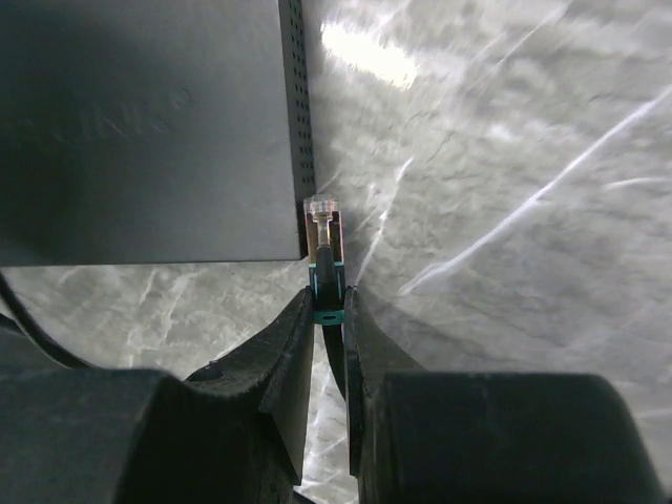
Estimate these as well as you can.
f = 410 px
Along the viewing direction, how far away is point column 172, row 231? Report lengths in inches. It's 5.6 in away.
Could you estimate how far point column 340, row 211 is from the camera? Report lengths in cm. It's 15.3 cm away.
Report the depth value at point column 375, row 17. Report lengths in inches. Maybe 5.4 in.
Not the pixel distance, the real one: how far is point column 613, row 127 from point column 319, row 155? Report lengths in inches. Somewhere around 3.8 in.
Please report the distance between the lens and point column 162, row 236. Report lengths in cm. Point column 162, row 236 sits about 14.4 cm away.
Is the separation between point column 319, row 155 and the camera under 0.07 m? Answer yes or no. No.
